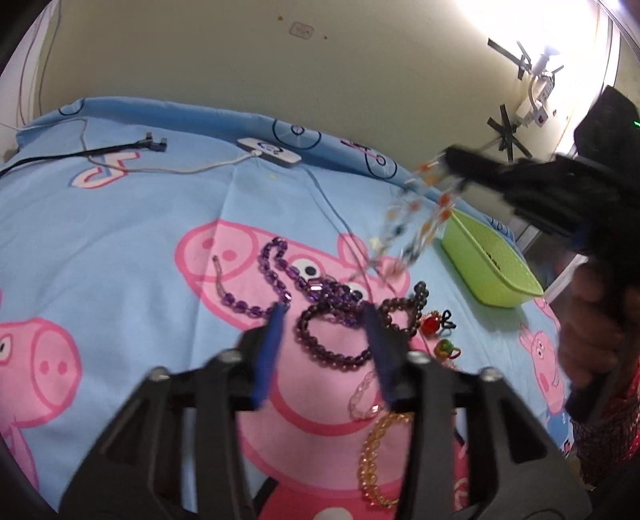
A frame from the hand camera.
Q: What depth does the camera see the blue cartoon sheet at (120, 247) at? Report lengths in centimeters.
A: 13.5
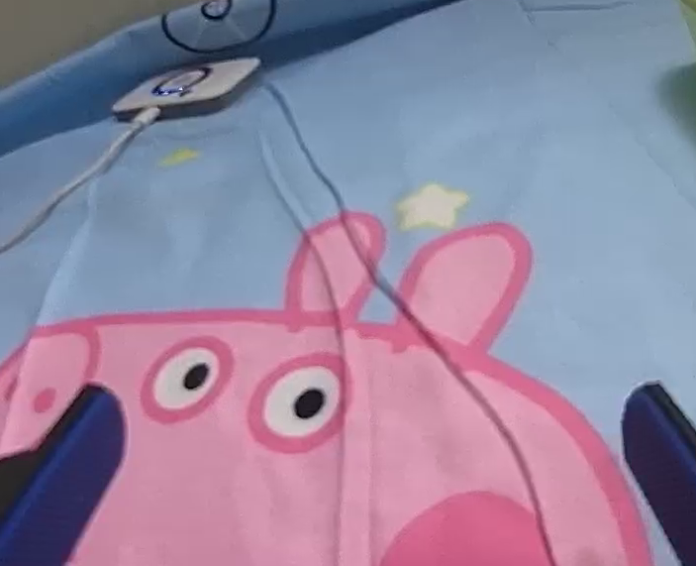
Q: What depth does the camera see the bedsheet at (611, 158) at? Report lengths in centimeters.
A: 21.6
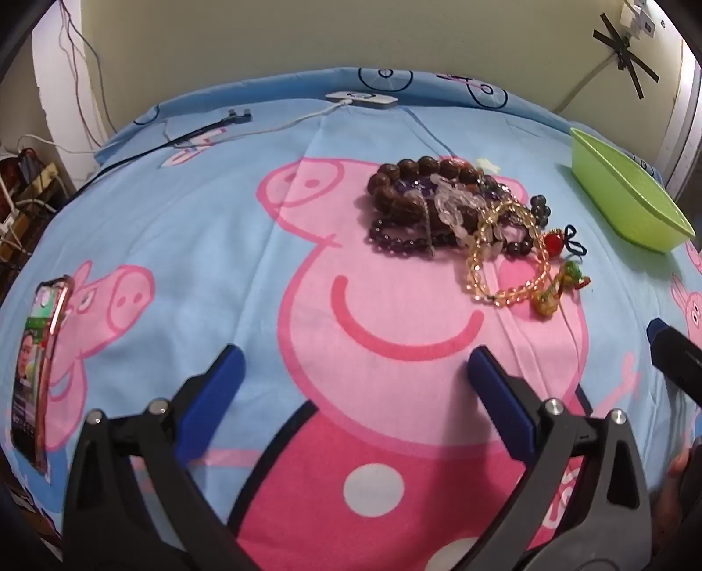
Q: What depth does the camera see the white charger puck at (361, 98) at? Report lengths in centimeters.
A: 31.1
